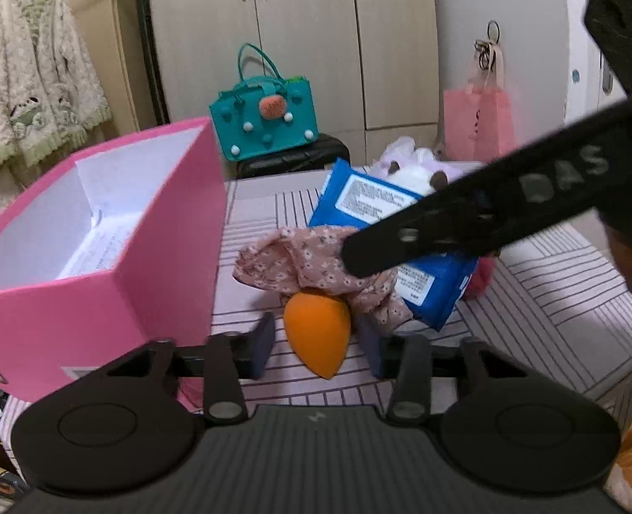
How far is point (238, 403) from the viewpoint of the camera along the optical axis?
0.216ft

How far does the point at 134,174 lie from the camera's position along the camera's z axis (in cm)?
33.5

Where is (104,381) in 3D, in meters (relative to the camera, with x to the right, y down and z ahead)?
(-0.053, 0.032, 0.061)

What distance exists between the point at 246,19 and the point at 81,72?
1.947 ft

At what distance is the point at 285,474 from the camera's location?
0.139ft

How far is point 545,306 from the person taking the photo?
0.197 m

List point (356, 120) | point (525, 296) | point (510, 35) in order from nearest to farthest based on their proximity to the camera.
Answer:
point (525, 296) < point (510, 35) < point (356, 120)

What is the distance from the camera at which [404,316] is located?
0.198 metres

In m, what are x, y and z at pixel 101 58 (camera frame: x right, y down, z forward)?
(-0.798, -0.726, 0.773)

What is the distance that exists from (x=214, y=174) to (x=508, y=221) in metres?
0.290

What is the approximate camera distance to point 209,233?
255 millimetres

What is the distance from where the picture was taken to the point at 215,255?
0.272m

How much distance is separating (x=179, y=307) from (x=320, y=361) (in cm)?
8.5

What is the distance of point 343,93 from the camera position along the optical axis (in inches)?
40.25

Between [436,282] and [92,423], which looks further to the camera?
[436,282]

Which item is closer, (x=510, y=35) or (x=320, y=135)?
(x=510, y=35)

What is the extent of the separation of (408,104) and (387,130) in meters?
0.142
